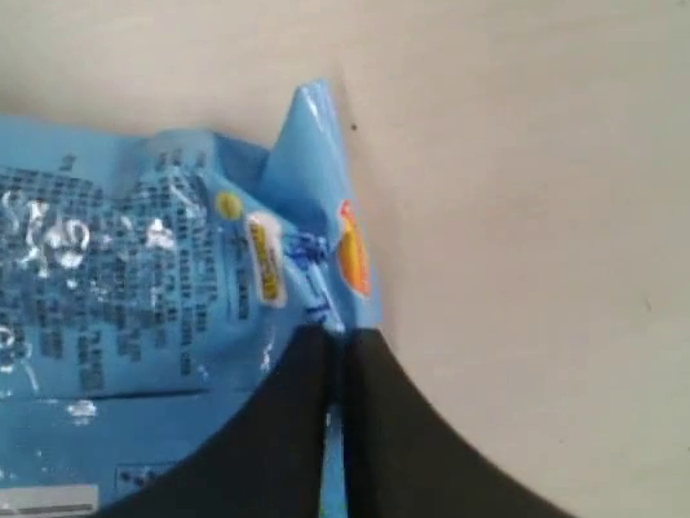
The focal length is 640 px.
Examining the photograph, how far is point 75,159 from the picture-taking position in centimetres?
10.9

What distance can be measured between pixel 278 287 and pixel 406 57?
0.205 feet

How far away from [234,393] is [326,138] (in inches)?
2.00

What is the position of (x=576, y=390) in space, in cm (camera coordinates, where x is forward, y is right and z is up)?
(16.1, 5.6, -3.2)

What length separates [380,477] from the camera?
7.1cm

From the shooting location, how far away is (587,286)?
15.5 cm

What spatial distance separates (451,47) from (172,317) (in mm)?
85

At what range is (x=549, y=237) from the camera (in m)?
0.152

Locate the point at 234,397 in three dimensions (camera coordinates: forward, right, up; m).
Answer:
(0.121, -0.021, -0.026)

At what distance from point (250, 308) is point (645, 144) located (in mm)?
97

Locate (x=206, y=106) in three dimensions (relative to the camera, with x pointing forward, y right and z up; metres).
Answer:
(0.146, -0.032, 0.036)

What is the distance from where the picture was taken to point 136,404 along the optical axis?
0.380ft

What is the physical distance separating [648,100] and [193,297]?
109 millimetres

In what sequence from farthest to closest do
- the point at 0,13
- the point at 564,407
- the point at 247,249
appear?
the point at 564,407, the point at 0,13, the point at 247,249

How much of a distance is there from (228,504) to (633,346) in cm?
12.5

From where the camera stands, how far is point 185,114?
0.146 meters

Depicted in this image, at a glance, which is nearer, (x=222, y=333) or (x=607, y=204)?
(x=222, y=333)

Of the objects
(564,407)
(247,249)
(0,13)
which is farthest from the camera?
(564,407)

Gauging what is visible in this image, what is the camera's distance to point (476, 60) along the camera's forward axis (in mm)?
144

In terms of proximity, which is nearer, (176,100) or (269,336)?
(269,336)

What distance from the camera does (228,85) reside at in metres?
0.145

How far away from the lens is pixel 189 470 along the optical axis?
7.0 cm

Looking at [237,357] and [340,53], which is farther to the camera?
[340,53]
